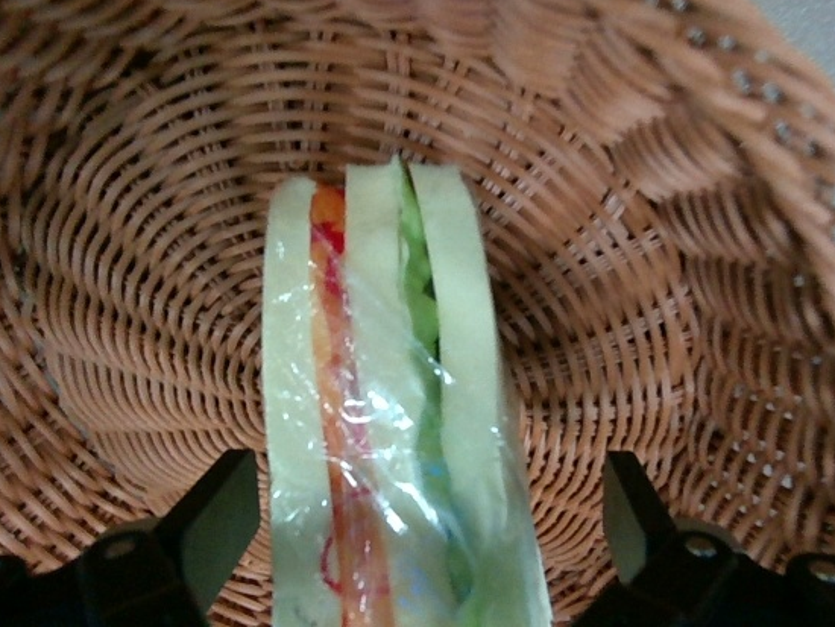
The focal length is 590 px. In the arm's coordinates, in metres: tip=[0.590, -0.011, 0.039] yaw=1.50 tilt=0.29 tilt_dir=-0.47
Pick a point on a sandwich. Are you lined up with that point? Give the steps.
Sandwich: pixel (387, 415)
Spot straight below the gripper: (448, 404)
Error right in the image ~ -0.002 m
Error up in the image ~ 0.041 m
Image right, in the arm's axes = (cos(yaw), sin(yaw)) = (cos(1.50), sin(1.50)) = (0.071, 0.997)
Image up, in the arm's axes = (-sin(yaw), cos(yaw)) = (-0.997, 0.071)
Move = error right * image right + error up * image up = -0.002 * (0.071, 0.997) + 0.041 * (-0.997, 0.071) = (-0.041, 0.001) m
Goal = tip + move = (0.590, -0.011) + (-0.041, 0.001) = (0.549, -0.010) m
Distance to move = sqrt((-0.041)**2 + 0.001**2) = 0.041 m
Lined up (within 0.02 m)? 0.041 >= 0.02, so no
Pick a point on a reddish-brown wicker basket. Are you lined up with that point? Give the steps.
Reddish-brown wicker basket: pixel (703, 278)
Spot straight below the gripper: (448, 404)
Error right in the image ~ 0.070 m
Error up in the image ~ 0.050 m
Image right, in the arm's axes = (cos(yaw), sin(yaw)) = (cos(1.50), sin(1.50)) = (0.071, 0.997)
Image up, in the arm's axes = (-sin(yaw), cos(yaw)) = (-0.997, 0.071)
Move = error right * image right + error up * image up = 0.070 * (0.071, 0.997) + 0.050 * (-0.997, 0.071) = (-0.045, 0.073) m
Goal = tip + move = (0.590, -0.011) + (-0.045, 0.073) = (0.545, 0.062) m
Distance to move = sqrt((-0.045)**2 + 0.073**2) = 0.086 m
Lined up (within 0.02 m)? 0.086 >= 0.02, so no
